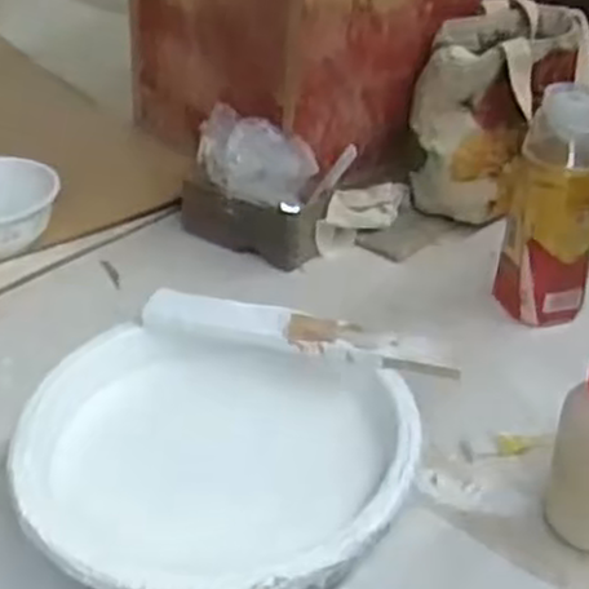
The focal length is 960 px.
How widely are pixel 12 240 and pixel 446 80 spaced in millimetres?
390

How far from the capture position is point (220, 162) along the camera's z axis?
0.815m

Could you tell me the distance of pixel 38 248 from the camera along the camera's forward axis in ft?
2.739

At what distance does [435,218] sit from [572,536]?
38.9 centimetres

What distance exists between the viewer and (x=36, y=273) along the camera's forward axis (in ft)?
2.612

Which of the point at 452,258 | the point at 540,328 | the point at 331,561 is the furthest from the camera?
the point at 452,258

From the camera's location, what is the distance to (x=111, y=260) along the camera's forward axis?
822 millimetres

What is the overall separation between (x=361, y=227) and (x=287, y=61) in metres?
0.163

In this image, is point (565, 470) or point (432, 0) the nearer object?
point (565, 470)

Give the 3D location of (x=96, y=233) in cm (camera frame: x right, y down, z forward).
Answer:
(-17.7, -5.5, 86.8)

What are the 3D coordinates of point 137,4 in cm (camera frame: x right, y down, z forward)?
(-15.7, -29.1, 95.9)

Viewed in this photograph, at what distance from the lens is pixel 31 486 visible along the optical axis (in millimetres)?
510

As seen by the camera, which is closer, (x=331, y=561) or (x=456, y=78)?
(x=331, y=561)

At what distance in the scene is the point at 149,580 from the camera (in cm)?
46.3

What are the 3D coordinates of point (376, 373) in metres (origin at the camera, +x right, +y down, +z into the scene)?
(0.049, 0.047, 0.573)

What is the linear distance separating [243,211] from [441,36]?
0.272m

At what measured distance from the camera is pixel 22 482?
1.669ft

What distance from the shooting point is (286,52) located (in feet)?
2.643

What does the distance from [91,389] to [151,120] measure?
18.77 inches

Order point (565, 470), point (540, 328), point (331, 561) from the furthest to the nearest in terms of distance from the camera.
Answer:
point (540, 328) → point (565, 470) → point (331, 561)

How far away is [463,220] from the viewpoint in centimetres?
88.2

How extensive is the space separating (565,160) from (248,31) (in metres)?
0.312

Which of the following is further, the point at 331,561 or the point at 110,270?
the point at 110,270
